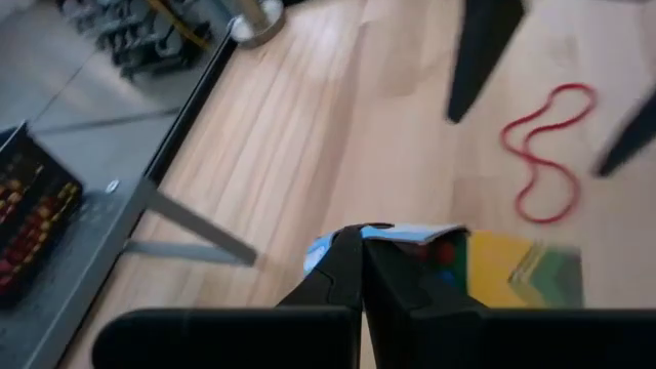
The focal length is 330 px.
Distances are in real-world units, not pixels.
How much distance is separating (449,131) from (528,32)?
13.5cm

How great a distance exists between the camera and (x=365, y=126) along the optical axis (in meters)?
0.347

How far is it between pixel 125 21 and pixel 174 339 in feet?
10.258

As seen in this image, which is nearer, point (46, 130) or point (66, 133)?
point (66, 133)

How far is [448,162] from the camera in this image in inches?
11.12

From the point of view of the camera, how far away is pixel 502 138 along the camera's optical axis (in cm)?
27.2

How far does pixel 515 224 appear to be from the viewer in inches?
9.14

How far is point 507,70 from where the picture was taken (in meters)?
0.307

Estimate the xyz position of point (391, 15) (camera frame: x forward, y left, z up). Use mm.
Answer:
(436, -80, 227)

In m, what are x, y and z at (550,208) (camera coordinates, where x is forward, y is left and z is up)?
(0.228, -0.153, -0.015)

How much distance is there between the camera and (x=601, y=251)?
0.202 meters

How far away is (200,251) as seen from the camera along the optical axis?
350 millimetres

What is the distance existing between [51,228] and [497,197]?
30.7cm

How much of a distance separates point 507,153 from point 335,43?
292mm

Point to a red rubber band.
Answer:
[536,160]

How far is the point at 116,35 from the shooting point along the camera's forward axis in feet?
8.704

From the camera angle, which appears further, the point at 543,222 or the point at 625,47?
the point at 625,47

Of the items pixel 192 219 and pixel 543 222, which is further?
pixel 192 219
